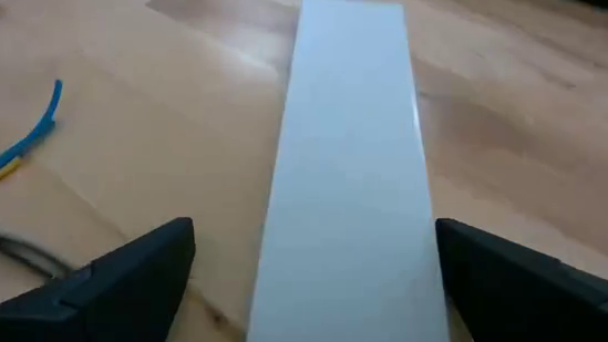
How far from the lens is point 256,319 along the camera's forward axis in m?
0.083

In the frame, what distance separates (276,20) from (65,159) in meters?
0.105

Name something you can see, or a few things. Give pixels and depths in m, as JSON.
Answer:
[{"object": "strip", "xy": [350, 188], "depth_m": 0.105}]

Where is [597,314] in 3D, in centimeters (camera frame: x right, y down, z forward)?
(4.8, 2.3, 5.9)

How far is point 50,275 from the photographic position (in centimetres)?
9.0

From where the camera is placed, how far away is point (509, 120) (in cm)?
14.2

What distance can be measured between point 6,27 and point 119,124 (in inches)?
2.84

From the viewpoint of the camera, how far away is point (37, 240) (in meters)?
0.095

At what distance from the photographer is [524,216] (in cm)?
11.7

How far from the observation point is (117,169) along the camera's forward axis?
0.366 feet

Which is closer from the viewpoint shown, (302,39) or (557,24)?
(302,39)

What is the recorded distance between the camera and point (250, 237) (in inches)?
4.02

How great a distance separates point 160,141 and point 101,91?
0.108 feet

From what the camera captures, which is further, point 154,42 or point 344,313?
point 154,42

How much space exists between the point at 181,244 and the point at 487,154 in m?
0.108

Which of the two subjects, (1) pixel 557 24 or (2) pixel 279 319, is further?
(1) pixel 557 24

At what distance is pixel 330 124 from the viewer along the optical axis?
0.388 feet

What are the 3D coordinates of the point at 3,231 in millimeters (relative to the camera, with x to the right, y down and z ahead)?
(-83, 17, 95)
